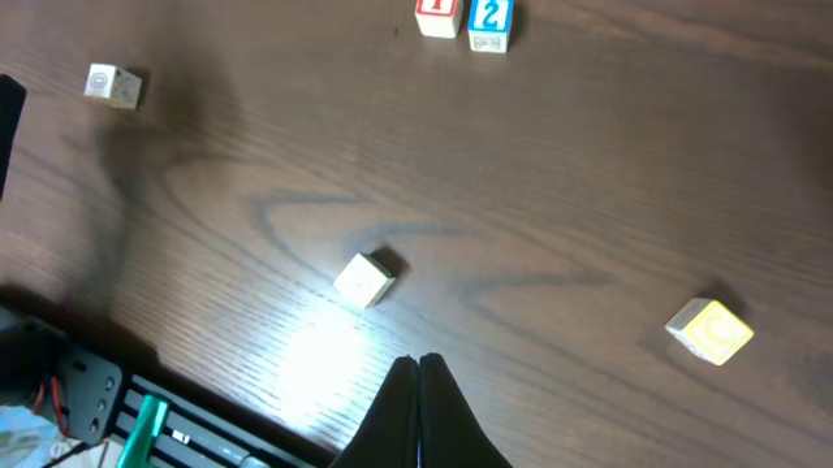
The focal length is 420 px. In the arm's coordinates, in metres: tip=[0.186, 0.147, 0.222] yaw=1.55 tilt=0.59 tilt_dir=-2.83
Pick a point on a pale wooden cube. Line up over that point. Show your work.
Pale wooden cube: at (362, 284)
Spot straight below the gripper: (478, 315)
Error right in the image ≈ -0.082 m
Error up in the image ≈ 0.022 m
Image right, in the arm's axes = (cos(yaw), sin(yaw)) = (cos(1.55), sin(1.55)) = (0.021, 1.000)
Image up, in the arm's axes = (-sin(yaw), cos(yaw)) = (-1.000, 0.021)
Move = error right * image right + error up * image up = -0.082 * (0.021, 1.000) + 0.022 * (-1.000, 0.021) = (-0.024, -0.082) m
Goal = tip + move = (0.186, 0.147) + (-0.024, -0.082) = (0.162, 0.065) m
Length of the move = sqrt((-0.024)^2 + (-0.082)^2) = 0.085 m
Lined up to begin with (within 0.02 m)? 0.085 >= 0.02, so no
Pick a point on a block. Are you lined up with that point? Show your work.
Block: at (704, 325)
Spot straight below the gripper: (478, 315)
Error right in the image ≈ 0.143 m
Error up in the image ≈ -0.002 m
Image right, in the arm's axes = (cos(yaw), sin(yaw)) = (cos(1.55), sin(1.55)) = (0.021, 1.000)
Image up, in the arm's axes = (-sin(yaw), cos(yaw)) = (-1.000, 0.021)
Move = error right * image right + error up * image up = 0.143 * (0.021, 1.000) + (-0.002) * (-1.000, 0.021) = (0.005, 0.143) m
Goal = tip + move = (0.186, 0.147) + (0.005, 0.143) = (0.191, 0.290) m
Length of the move = sqrt(0.005^2 + 0.143^2) = 0.143 m
Lined up (within 0.02 m)? 0.143 >= 0.02, so no
